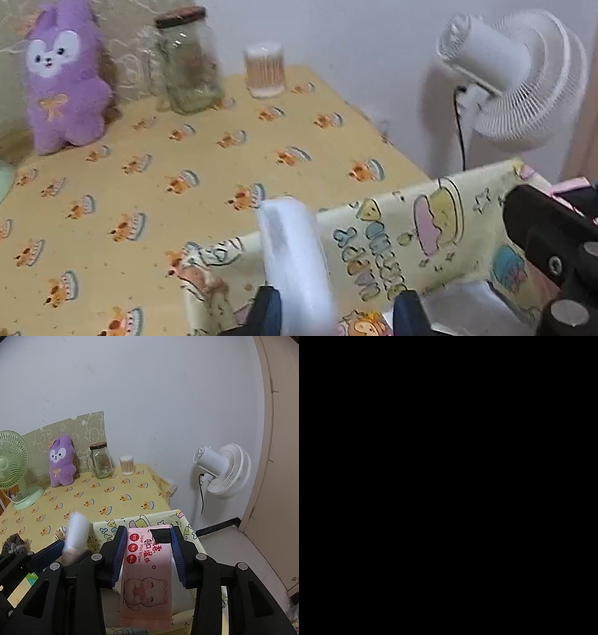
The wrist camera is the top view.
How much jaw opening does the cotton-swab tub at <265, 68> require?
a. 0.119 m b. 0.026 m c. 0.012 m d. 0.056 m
d.
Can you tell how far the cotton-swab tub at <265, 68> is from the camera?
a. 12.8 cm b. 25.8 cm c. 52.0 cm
c.
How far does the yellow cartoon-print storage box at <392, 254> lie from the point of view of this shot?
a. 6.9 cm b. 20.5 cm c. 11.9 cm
b.
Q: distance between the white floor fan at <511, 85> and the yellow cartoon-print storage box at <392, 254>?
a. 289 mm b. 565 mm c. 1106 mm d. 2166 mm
b.
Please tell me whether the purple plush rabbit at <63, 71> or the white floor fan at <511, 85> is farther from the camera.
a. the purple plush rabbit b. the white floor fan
b.
